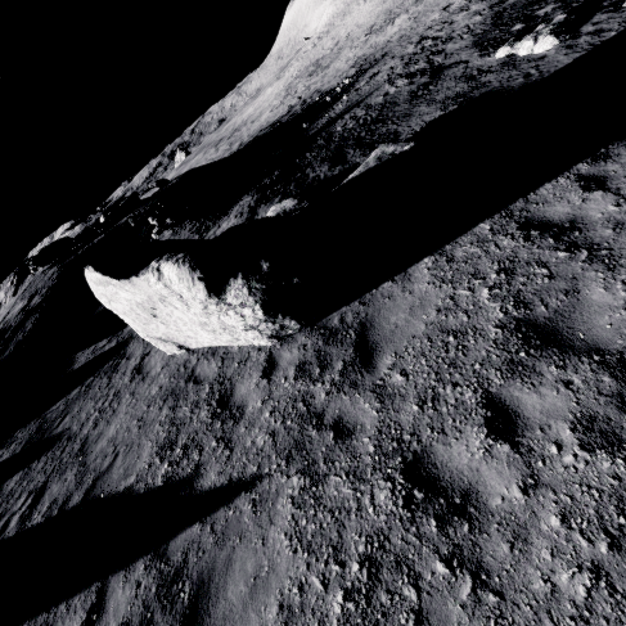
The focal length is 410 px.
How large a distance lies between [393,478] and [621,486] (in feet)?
6.78

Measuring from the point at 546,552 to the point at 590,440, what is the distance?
107 centimetres

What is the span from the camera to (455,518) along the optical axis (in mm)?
3824

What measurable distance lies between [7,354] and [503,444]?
790 inches

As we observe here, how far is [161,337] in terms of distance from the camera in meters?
9.43

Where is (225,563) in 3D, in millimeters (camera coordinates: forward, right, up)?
(4922, -1051, -3026)

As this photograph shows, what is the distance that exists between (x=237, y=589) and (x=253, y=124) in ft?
215

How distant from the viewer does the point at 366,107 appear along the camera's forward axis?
18.2 m

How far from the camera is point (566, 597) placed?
3.00 meters

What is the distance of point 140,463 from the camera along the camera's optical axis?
7472 millimetres

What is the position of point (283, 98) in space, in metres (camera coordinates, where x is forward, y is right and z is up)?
(58.98, -4.16, 30.27)

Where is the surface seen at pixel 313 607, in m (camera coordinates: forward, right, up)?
(3.99, 0.00, -2.90)

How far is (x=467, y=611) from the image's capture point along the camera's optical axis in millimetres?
3280

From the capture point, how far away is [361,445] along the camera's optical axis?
198 inches

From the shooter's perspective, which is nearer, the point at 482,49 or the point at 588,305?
the point at 588,305

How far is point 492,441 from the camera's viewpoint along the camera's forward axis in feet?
13.6

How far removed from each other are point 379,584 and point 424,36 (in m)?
26.3

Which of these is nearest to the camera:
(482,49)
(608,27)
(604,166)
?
(604,166)

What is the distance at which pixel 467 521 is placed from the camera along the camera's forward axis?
375cm

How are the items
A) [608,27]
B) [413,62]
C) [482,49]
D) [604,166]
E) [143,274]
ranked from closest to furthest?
[604,166] < [143,274] < [608,27] < [482,49] < [413,62]

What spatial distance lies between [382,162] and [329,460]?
25.8 feet

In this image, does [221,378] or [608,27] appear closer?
[221,378]

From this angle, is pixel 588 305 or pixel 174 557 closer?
pixel 588 305
